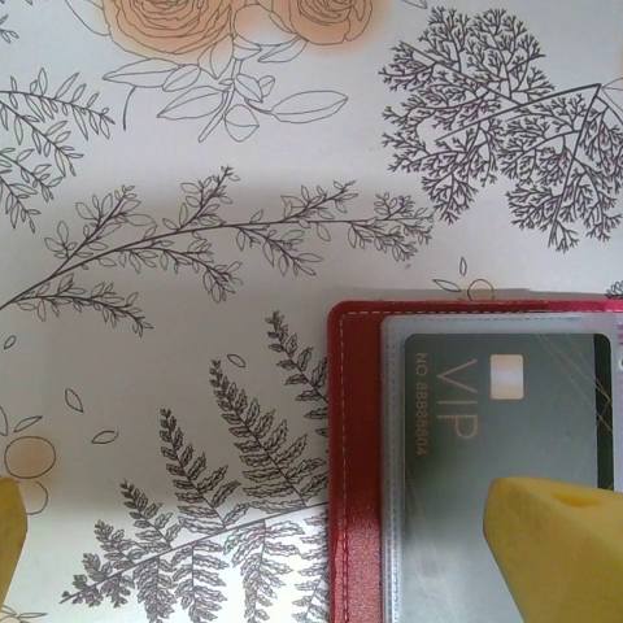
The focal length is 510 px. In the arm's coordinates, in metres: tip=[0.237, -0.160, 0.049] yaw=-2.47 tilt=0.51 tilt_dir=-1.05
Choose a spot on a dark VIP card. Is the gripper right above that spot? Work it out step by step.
Dark VIP card: at (493, 409)
Spot straight below the gripper: (260, 452)
Error right in the picture ≈ 0.058 m
Error up in the picture ≈ 0.012 m
Picture right, in the arm's axes = (cos(yaw), sin(yaw)) = (cos(-2.47), sin(-2.47)) = (-0.783, -0.622)
Picture up, in the arm's axes = (-sin(yaw), cos(yaw)) = (0.622, -0.783)
Move = error right * picture right + error up * picture up = 0.058 * (-0.783, -0.622) + 0.012 * (0.622, -0.783) = (-0.038, -0.045) m
New position = tip + move = (0.237, -0.160) + (-0.038, -0.045) = (0.199, -0.205) m
Length of the move = sqrt((-0.038)^2 + (-0.045)^2) = 0.059 m
Lined up (within 0.02 m)? 0.059 >= 0.02, so no
